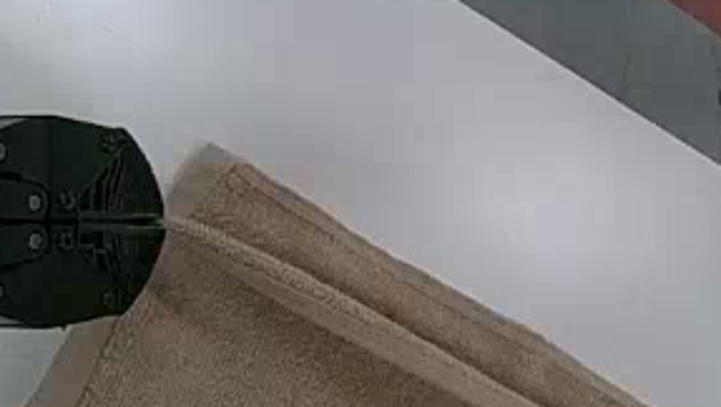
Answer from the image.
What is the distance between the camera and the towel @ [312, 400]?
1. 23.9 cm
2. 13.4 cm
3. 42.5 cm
1
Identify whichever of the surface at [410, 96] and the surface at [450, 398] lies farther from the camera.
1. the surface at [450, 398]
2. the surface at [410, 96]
2
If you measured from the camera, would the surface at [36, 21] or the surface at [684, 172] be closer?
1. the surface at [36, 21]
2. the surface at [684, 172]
1
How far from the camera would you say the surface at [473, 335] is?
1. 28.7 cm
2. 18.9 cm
1
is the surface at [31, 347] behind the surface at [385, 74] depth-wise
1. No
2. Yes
1
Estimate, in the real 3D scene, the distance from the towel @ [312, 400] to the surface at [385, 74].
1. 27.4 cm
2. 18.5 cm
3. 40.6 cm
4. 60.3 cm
2
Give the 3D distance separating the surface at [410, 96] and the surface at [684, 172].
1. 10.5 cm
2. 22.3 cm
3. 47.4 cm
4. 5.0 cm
2
